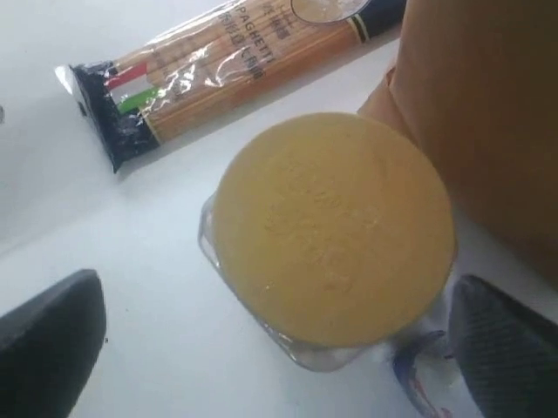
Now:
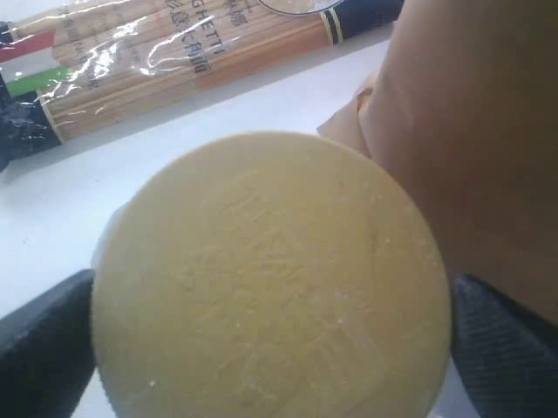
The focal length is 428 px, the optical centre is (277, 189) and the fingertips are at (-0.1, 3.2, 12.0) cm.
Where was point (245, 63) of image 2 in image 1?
[291, 67]
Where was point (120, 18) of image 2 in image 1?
[194, 46]
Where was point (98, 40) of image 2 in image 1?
[179, 64]
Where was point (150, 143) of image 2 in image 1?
[225, 138]
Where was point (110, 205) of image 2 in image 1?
[200, 188]
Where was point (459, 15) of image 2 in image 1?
out of view
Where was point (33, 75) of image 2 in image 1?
[135, 96]
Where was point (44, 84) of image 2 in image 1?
[144, 101]
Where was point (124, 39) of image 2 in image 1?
[198, 61]
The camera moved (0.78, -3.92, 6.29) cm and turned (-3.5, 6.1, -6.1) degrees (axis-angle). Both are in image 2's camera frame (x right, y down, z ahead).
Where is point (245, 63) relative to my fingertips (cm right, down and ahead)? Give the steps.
Match in image 1: (291, 67)
Lens distortion: small
Corrected for the turn = (291, 67) rotated by (3.5, -6.1, 6.1) degrees = (260, 38)
Shift in y = 38 − 63 = -25 px
Pixels from centre = 38 − 189 = -151 px
Depth = (focal length × move down − pixels from centre × move ahead) ÷ shift = (428 × (-3.92) − (-151) × 6.29) ÷ (-25) = (-1677.76 − (-949.79)) ÷ (-25) = -727.97 ÷ (-25) = 29.1 cm
Right of the camera = (x − centre x) × depth ÷ focal length = (245 − 277) × 29.1 ÷ 428 = -2.2 cm
Down from the camera = (y − centre y) × depth ÷ focal length = (63 − 189) × 29.1 ÷ 428 = -8.6 cm
Offset = (right, down, depth) − fingertips = (-2.2, -8.6, 29.1) − (-0.1, 3.2, 12.0) = (-2.1, -11.8, 17.1) cm
Is that point where the fingertips would close? no
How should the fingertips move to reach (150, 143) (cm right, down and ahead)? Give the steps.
Match in image 1: (225, 138)
Lens distortion: small
Corrected for the turn = (225, 138) rotated by (3.5, -6.1, 6.1) degrees = (185, 102)
Shift in y = 102 − 143 = -41 px
Pixels from centre = 102 − 189 = -87 px
Depth = (focal length × move down − pixels from centre × move ahead) ÷ shift = (428 × (-3.92) − (-87) × 6.29) ÷ (-41) = (-1677.76 − (-547.23)) ÷ (-41) = -1130.53 ÷ (-41) = 27.6 cm
Right of the camera = (x − centre x) × depth ÷ focal length = (150 − 277) × 27.6 ÷ 428 = -8.2 cm
Down from the camera = (y − centre y) × depth ÷ focal length = (143 − 189) × 27.6 ÷ 428 = -3.0 cm
Offset = (right, down, depth) − fingertips = (-8.2, -3.0, 27.6) − (-0.1, 3.2, 12.0) = (-8.1, -6.2, 15.6) cm
Is that point where the fingertips would close? no
